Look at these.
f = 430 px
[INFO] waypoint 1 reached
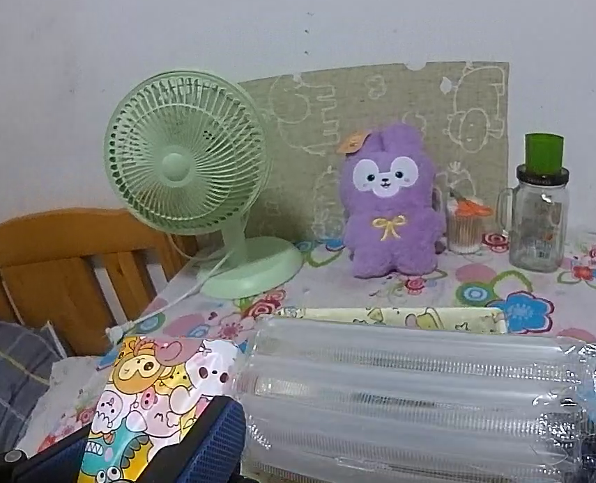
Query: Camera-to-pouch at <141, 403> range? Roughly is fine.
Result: about 12 cm
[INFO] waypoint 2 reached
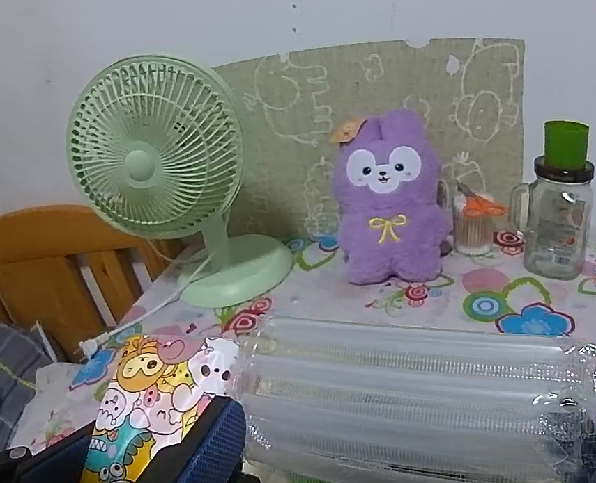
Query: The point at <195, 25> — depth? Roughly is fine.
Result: about 57 cm
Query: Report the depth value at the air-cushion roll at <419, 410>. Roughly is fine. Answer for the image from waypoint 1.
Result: about 9 cm
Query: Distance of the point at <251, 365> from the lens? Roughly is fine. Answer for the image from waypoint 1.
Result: about 13 cm
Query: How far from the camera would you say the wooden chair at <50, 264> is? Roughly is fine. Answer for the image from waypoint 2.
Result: about 84 cm
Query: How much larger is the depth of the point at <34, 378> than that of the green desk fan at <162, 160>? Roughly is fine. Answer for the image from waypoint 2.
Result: about 39 cm
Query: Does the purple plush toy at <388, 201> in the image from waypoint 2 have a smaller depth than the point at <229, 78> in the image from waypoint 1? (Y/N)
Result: Y
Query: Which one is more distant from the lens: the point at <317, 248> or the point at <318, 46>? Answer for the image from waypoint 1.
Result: the point at <317, 248>
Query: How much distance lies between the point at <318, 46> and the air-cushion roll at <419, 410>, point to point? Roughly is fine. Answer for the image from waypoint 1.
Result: about 62 cm
